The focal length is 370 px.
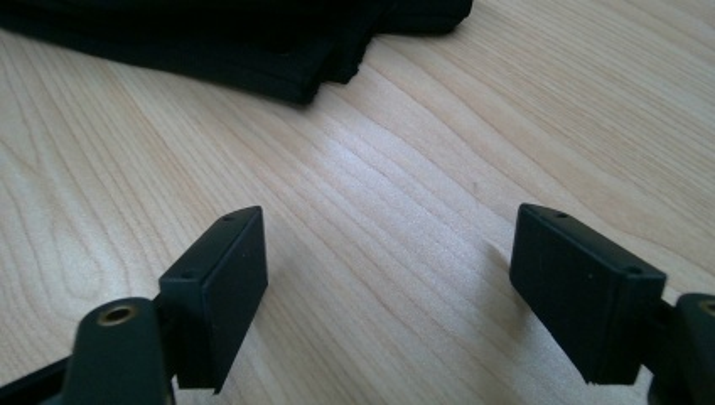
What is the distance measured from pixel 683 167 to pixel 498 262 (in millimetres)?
75

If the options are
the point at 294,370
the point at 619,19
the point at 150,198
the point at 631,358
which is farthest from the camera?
the point at 619,19

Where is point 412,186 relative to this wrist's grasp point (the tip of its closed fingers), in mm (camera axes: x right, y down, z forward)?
(9, -12, 6)

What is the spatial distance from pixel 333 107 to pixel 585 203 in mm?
90

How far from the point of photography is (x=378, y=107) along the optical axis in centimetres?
13.4

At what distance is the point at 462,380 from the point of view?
92 millimetres

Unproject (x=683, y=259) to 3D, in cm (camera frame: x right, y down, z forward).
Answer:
(9.5, 1.7, 10.6)

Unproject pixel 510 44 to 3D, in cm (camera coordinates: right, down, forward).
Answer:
(6.3, -6.4, 14.9)

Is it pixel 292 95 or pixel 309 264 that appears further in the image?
pixel 292 95

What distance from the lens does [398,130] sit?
12.9 cm

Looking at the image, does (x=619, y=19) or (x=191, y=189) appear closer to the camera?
(x=191, y=189)

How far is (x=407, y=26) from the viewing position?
0.15 metres

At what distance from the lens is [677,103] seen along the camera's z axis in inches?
5.27

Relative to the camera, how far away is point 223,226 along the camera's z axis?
7.7 centimetres

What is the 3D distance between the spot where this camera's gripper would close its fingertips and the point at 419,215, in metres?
0.01

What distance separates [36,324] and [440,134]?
13.2 cm

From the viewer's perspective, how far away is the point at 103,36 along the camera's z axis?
14.4cm

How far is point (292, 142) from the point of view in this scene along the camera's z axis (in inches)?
4.98

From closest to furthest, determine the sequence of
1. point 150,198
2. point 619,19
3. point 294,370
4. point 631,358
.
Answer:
point 631,358, point 294,370, point 150,198, point 619,19

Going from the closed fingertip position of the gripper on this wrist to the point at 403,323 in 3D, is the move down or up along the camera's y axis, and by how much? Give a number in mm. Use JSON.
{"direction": "down", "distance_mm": 26}

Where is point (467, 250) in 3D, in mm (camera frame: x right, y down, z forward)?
(33, 14, 108)

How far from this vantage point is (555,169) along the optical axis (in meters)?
0.12

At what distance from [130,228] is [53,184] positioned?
3.4 centimetres

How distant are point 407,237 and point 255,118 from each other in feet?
0.23

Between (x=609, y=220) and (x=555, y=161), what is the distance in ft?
0.08

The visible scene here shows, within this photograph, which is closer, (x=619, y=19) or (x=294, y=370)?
(x=294, y=370)

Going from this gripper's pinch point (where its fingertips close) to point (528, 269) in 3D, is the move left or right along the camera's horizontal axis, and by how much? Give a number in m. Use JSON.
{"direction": "right", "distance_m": 0.030}
